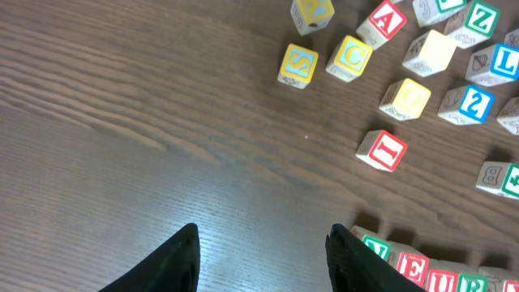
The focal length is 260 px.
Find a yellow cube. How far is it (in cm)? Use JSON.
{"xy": [406, 97], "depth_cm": 25.2}
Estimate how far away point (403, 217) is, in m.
0.284
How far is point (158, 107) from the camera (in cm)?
27.0
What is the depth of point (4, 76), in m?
0.262
